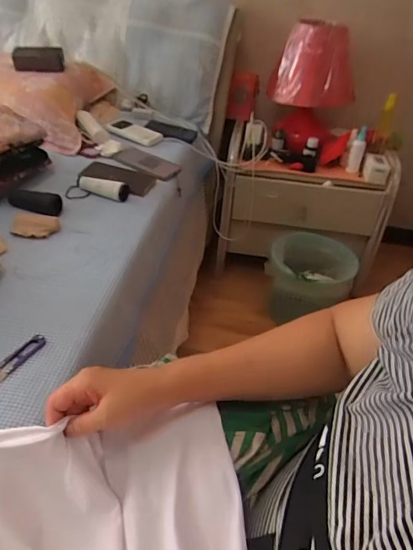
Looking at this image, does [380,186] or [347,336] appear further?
[380,186]

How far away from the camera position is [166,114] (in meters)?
1.253

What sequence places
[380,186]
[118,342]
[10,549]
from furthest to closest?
1. [380,186]
2. [118,342]
3. [10,549]

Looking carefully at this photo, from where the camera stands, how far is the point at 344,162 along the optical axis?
4.207ft

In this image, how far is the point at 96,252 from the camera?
2.467 ft

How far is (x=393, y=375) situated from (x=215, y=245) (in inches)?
44.60

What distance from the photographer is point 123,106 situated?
1.289 meters

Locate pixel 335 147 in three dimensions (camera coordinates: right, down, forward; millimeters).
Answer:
(406, -402, 1347)

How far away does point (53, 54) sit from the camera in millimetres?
1094

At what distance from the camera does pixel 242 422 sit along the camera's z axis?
459 mm

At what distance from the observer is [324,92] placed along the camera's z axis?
1234mm

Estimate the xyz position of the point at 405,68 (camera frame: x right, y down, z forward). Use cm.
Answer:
(62.2, -64.6, 134.5)

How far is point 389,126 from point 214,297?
2.454 feet

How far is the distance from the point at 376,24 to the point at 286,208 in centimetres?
55.8

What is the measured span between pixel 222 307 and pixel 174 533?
990 mm

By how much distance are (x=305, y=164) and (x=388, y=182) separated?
244 mm

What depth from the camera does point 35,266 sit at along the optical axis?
702 mm

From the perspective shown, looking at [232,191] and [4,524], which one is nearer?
[4,524]

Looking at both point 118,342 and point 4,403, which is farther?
point 118,342

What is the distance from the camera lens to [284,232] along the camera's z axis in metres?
1.363

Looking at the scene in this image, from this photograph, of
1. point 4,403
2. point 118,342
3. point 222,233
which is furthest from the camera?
point 222,233

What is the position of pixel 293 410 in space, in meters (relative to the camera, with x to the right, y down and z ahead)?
(0.101, 0.157, 0.488)

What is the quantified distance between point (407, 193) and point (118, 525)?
145.4cm
